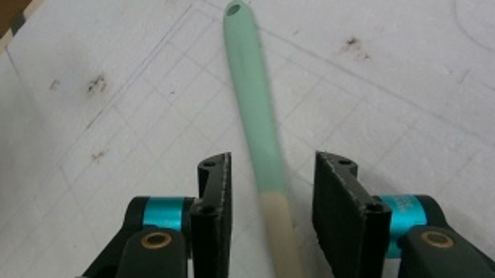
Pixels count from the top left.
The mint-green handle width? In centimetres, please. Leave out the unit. 1.4
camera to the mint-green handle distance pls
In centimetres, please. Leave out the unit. 16.2
